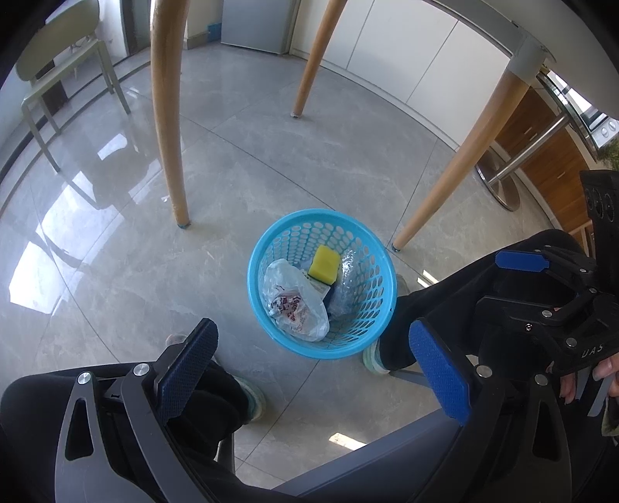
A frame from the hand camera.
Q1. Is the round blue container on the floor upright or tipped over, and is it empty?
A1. Upright, with some items inside

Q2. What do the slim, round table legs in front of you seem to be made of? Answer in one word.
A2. Wood

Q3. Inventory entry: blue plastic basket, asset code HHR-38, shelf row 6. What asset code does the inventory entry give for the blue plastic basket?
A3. HHR-38

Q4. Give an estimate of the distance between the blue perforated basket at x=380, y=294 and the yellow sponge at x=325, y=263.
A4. 13.2 cm

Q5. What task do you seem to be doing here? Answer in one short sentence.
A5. I seem to be putting items into or taking them out of a basket on the floor.

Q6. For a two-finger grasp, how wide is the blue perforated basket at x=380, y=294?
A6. 26.9 cm

